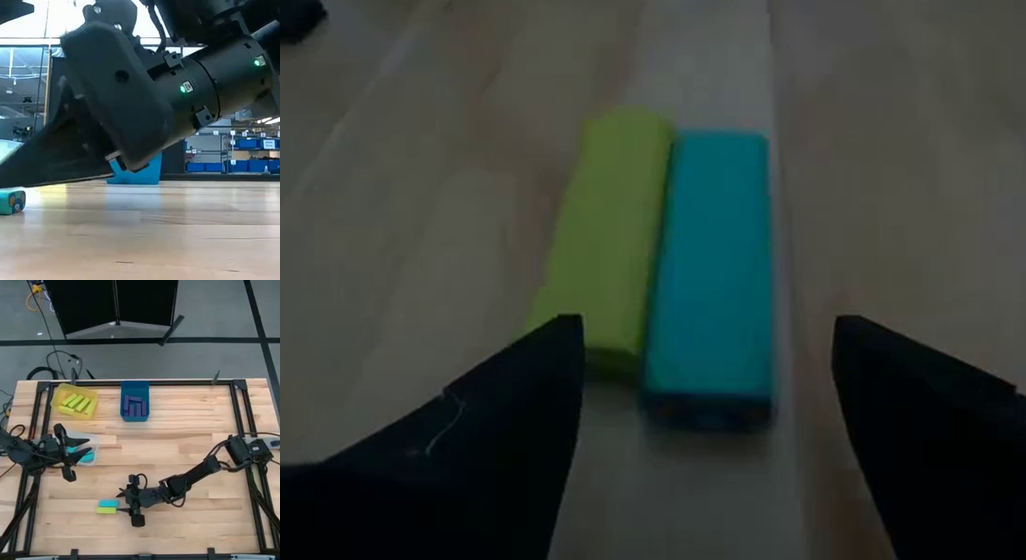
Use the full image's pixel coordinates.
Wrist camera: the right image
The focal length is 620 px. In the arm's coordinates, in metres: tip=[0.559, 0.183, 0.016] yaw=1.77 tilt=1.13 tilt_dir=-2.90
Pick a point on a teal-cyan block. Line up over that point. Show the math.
Teal-cyan block: at (713, 264)
Spot straight below the gripper: (713, 363)
Gap right in the image ≈ 0.001 m
Gap up in the image ≈ 0.024 m
Image right, in the arm's axes = (cos(yaw), sin(yaw)) = (cos(1.77), sin(1.77)) = (-0.198, 0.980)
Image up, in the arm's axes = (-sin(yaw), cos(yaw)) = (-0.980, -0.198)
Move = gap right × image right + gap up × image up = 0.001 × (-0.198, 0.980) + 0.024 × (-0.980, -0.198) = (-0.024, -0.004) m
Goal = tip + move = (0.559, 0.183) + (-0.024, -0.004) = (0.535, 0.179) m
Distance to move = √((-0.024)² + (-0.004)²) = 0.024 m
Lined up before the move (within 0.02 m)? 0.024 ≥ 0.02, so no
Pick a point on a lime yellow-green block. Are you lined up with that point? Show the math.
Lime yellow-green block: at (606, 238)
Spot straight below the gripper: (713, 363)
Gap right in the image ≈ -0.022 m
Gap up in the image ≈ 0.033 m
Image right, in the arm's axes = (cos(yaw), sin(yaw)) = (cos(1.77), sin(1.77)) = (-0.198, 0.980)
Image up, in the arm's axes = (-sin(yaw), cos(yaw)) = (-0.980, -0.198)
Move = gap right × image right + gap up × image up = -0.022 × (-0.198, 0.980) + 0.033 × (-0.980, -0.198) = (-0.028, -0.028) m
Goal = tip + move = (0.559, 0.183) + (-0.028, -0.028) = (0.531, 0.155) m
Distance to move = √((-0.028)² + (-0.028)²) = 0.040 m
Lined up (within 0.02 m)? 0.040 ≥ 0.02, so no
